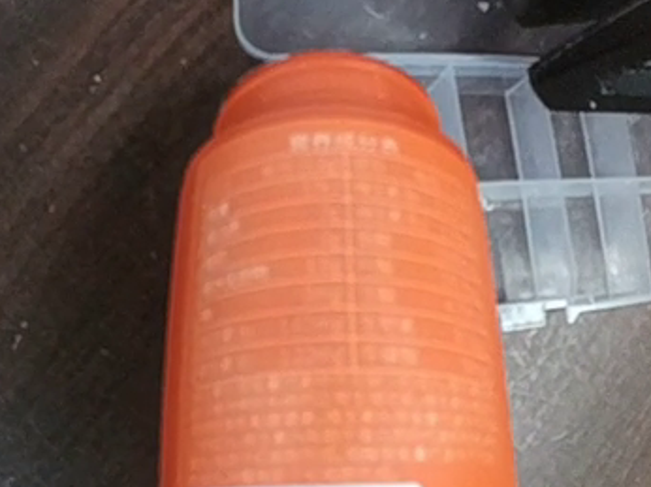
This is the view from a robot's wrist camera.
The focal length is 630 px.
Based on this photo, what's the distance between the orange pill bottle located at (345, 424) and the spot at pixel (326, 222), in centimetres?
Around 2.5 centimetres.
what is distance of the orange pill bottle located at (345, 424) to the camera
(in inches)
Estimated at 2.7 inches.
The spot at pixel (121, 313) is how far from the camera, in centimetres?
I'd estimate 14.6 centimetres.
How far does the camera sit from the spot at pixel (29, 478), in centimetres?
13.5 centimetres from the camera.
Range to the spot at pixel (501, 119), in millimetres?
167 millimetres, roughly.
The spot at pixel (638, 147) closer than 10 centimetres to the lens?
No
